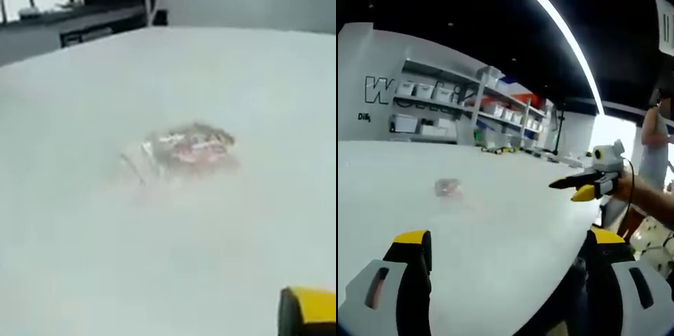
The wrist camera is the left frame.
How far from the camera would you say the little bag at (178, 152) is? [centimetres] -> 38.7
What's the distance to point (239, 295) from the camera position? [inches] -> 8.3
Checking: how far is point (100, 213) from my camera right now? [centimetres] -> 29.7
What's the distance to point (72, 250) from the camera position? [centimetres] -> 25.7
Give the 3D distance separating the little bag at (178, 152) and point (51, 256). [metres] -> 0.185
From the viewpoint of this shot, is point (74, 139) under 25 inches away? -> yes
